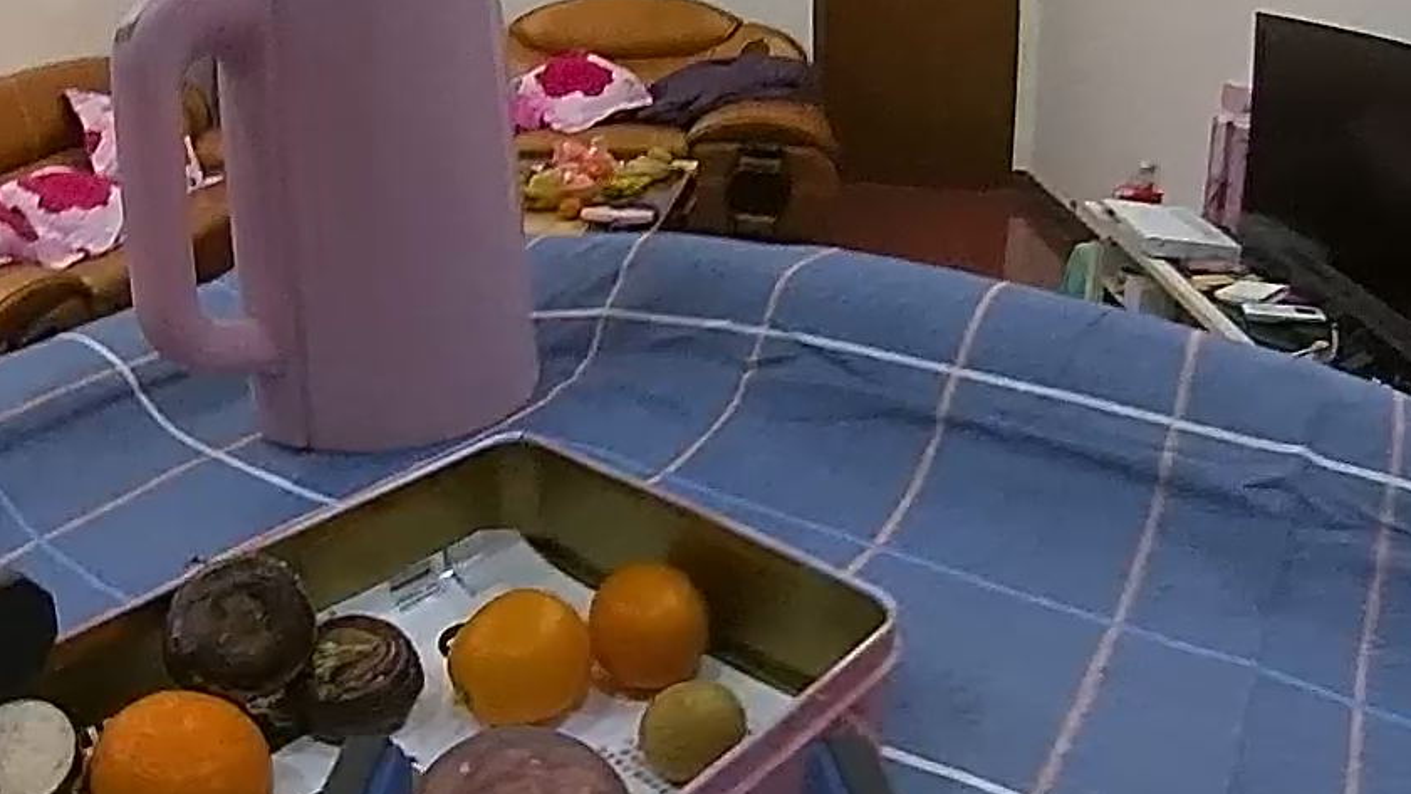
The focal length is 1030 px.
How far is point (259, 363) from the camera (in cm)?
41.3
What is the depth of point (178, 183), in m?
0.35
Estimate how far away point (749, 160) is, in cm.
318.3
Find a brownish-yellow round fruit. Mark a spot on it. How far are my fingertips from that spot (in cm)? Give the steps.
Where the fingertips would meet: pixel (608, 778), depth ≈ 12.9 cm
Brownish-yellow round fruit: pixel (648, 623), depth ≈ 27.7 cm
Forward = object depth − fingertip depth = 27.7 − 12.9 = 14.8 cm
Right of the fingertips ≈ 1.2 cm
Down from the fingertips ≈ -0.2 cm
Total distance = √(forward² + right² + down²) = √(14.8² + 1.2² + (-0.2)²) = 14.8 cm
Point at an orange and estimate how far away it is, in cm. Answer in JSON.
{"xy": [182, 766], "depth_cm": 21.9}
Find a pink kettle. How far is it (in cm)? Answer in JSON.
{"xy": [368, 108], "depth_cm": 37.7}
